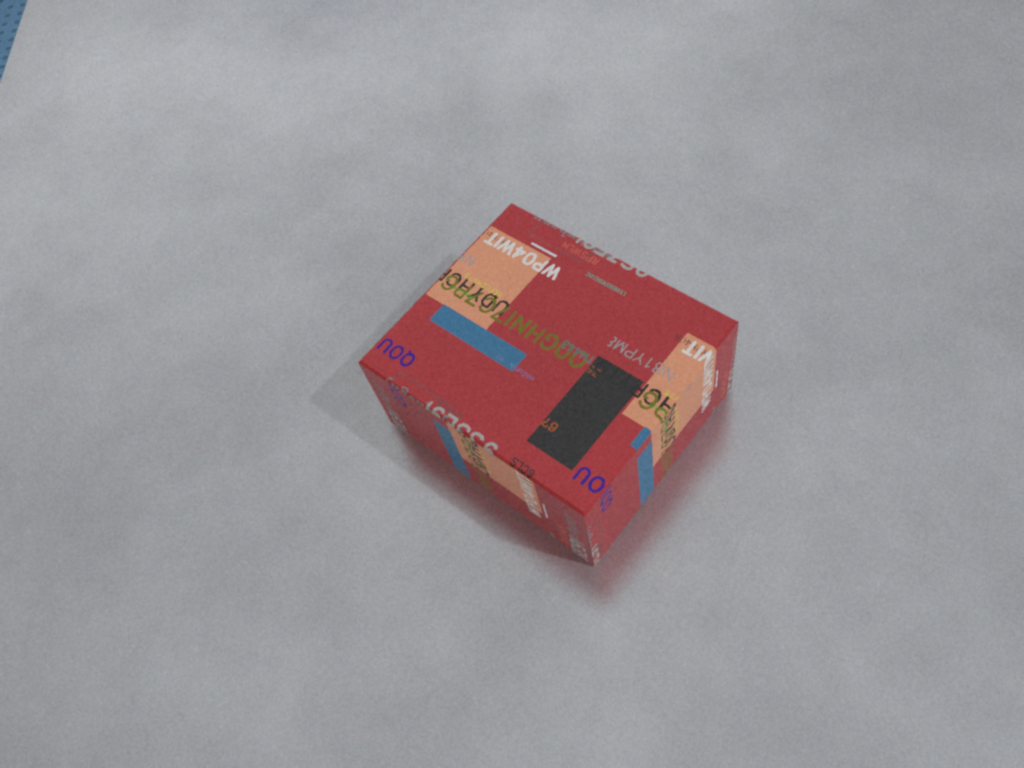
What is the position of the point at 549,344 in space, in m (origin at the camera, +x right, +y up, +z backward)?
(0.010, 0.011, -0.254)

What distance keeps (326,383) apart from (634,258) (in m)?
0.112

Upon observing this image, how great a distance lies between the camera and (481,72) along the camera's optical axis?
0.371 m

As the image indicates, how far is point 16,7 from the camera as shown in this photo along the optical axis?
173.2 centimetres

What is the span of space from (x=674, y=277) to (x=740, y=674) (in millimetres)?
130

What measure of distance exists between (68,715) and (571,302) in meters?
0.185

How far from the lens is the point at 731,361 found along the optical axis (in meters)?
0.264

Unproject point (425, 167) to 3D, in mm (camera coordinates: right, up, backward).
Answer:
(-33, 83, -349)

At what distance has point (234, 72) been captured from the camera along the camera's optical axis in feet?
1.295

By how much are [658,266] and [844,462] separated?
9.0 cm

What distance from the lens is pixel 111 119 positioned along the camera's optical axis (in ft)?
1.283

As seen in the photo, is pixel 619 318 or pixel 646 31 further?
pixel 646 31

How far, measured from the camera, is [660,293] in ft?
0.842

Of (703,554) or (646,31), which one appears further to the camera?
(646,31)

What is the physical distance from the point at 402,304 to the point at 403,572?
0.097 m

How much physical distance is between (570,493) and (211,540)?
0.120 m

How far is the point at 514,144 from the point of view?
0.348 metres

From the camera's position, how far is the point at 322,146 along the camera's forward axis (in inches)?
14.29

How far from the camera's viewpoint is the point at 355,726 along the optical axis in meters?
0.246

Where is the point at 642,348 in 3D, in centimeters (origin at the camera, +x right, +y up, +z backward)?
(3.5, 1.0, -24.8)
